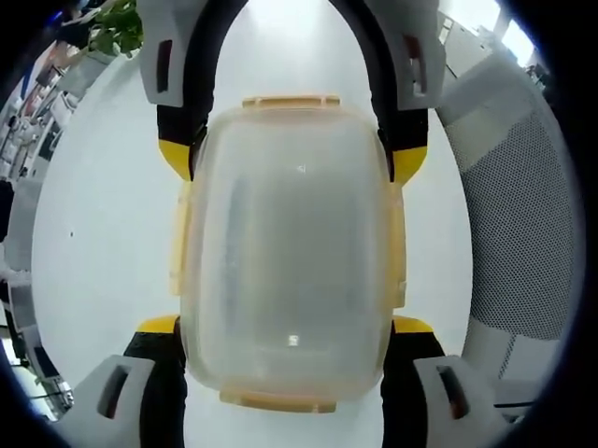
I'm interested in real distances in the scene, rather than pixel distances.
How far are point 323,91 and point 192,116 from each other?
17.7cm

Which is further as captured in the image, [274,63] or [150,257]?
[274,63]

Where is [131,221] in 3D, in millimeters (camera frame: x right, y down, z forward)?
(-194, -6, 175)

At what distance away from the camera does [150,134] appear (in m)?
0.20

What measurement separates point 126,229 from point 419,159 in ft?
0.94

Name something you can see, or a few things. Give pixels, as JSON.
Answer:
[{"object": "white table", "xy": [103, 233]}, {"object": "potted plant", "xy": [117, 28]}, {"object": "clear plastic food container", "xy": [288, 252]}]

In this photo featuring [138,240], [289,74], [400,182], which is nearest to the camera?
[400,182]

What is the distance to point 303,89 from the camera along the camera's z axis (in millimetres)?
193

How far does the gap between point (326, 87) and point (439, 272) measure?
235 mm

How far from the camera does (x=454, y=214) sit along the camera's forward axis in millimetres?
153

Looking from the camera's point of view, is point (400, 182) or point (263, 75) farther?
point (263, 75)

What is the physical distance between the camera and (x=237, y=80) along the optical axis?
0.673ft

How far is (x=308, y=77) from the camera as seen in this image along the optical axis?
0.20 m

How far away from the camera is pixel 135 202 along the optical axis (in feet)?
0.59

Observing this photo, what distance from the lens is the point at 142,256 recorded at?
0.543 feet

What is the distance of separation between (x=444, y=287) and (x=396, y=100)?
16.7 centimetres

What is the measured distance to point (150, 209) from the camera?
175mm

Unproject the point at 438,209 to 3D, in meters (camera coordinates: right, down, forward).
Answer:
(0.141, -0.017, 0.155)
